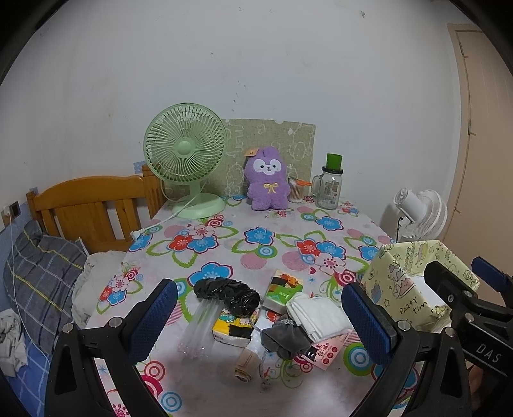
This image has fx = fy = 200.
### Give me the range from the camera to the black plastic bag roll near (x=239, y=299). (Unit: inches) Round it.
9 inches from the camera.

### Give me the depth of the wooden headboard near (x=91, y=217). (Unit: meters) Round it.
Depth: 0.64 meters.

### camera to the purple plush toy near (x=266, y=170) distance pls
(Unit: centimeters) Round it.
It's 60 centimeters away.

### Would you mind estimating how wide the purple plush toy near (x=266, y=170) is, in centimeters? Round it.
Something like 12 centimeters.

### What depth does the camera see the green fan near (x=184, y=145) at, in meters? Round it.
0.41 meters.

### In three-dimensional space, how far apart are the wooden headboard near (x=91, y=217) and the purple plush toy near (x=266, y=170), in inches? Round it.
I get 30 inches.

